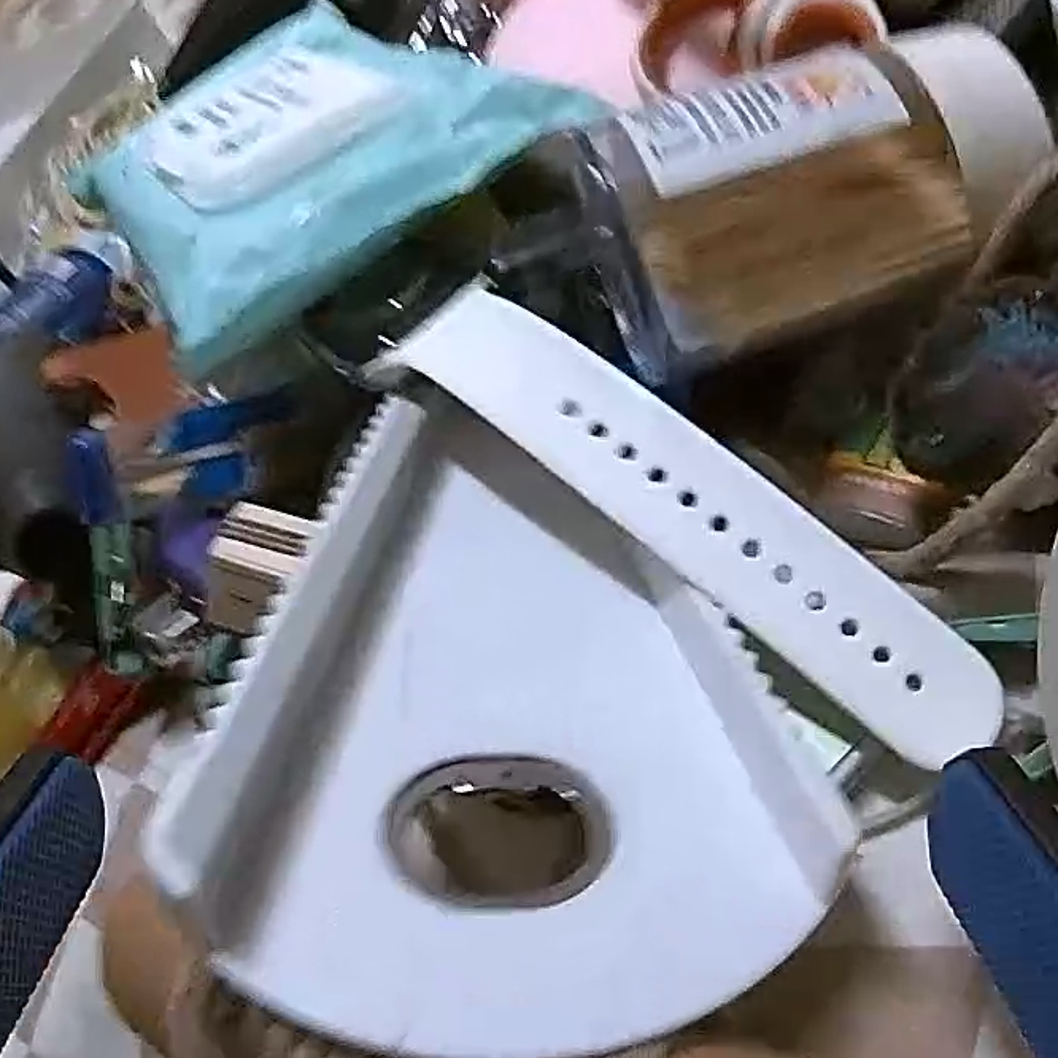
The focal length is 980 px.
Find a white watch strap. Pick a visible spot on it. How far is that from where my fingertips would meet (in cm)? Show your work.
Where the fingertips would meet: pixel (530, 742), depth ≈ 12.9 cm
White watch strap: pixel (639, 459), depth ≈ 15.8 cm
Ahead = object depth − fingertip depth = 15.8 − 12.9 = 2.9 cm
Right of the fingertips ≈ 1.8 cm
Down from the fingertips ≈ -3.9 cm
Distance = √(ahead² + right² + down²) = √(2.9² + 1.8² + (-3.9)²) = 5.2 cm
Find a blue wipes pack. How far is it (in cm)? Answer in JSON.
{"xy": [294, 158], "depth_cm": 21.0}
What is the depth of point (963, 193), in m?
0.145
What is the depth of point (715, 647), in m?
0.145
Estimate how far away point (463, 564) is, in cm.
16.7
